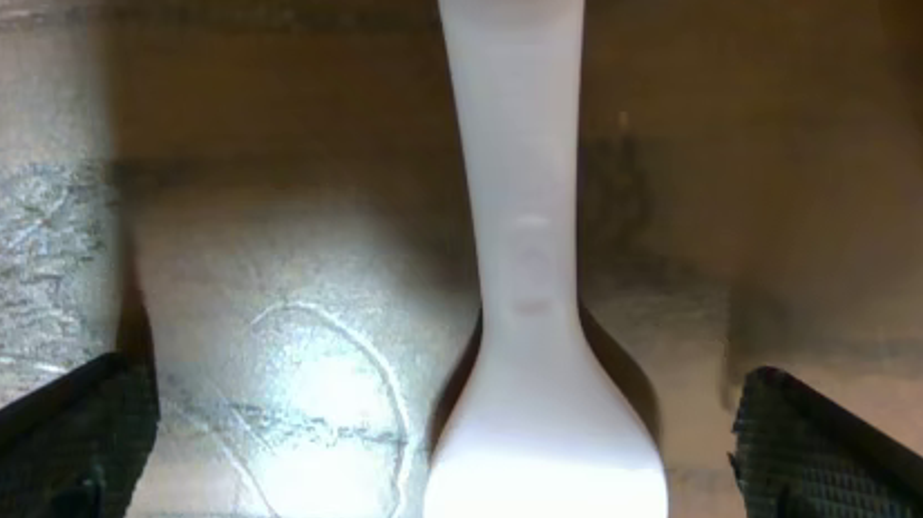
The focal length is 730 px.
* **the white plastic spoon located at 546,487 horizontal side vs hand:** Right.
